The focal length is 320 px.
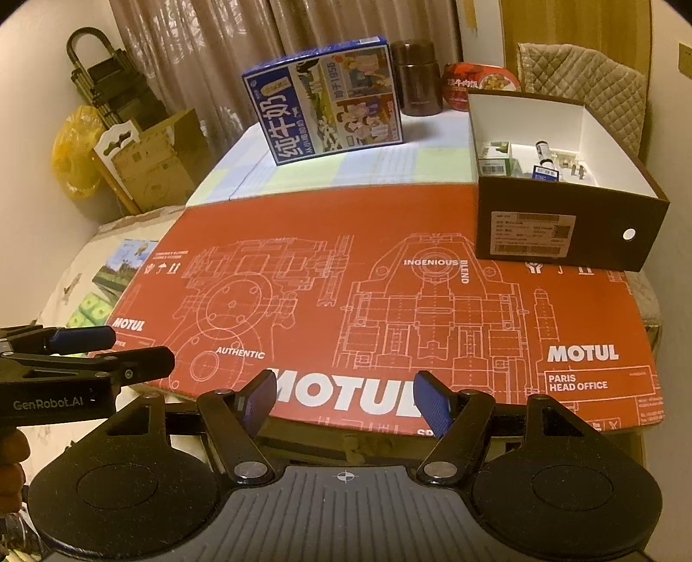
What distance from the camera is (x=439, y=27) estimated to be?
111.2cm

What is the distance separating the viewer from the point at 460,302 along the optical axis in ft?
1.12

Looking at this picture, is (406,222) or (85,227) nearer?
(406,222)

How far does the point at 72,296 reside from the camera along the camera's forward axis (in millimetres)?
1075

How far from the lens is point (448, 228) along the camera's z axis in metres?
0.42

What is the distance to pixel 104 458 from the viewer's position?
0.05 m

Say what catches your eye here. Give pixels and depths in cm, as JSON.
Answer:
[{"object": "brown box", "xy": [562, 242], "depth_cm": 31.0}]

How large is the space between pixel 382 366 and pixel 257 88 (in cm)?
54.2

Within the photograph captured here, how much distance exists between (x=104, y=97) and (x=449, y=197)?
6.533 ft

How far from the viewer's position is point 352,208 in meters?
0.49

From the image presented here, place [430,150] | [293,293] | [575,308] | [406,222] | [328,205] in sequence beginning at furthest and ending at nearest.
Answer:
[430,150]
[328,205]
[406,222]
[293,293]
[575,308]

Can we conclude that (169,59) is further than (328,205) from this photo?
Yes

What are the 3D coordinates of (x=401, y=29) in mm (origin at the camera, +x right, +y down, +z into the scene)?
(265, -1268, 1117)

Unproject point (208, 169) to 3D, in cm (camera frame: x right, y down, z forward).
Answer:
(-64.5, -61.3, 135.0)

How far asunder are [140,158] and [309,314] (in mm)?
1327

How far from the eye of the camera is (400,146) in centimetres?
59.4

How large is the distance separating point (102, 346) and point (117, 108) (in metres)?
1.99

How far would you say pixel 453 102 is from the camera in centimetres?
66.6
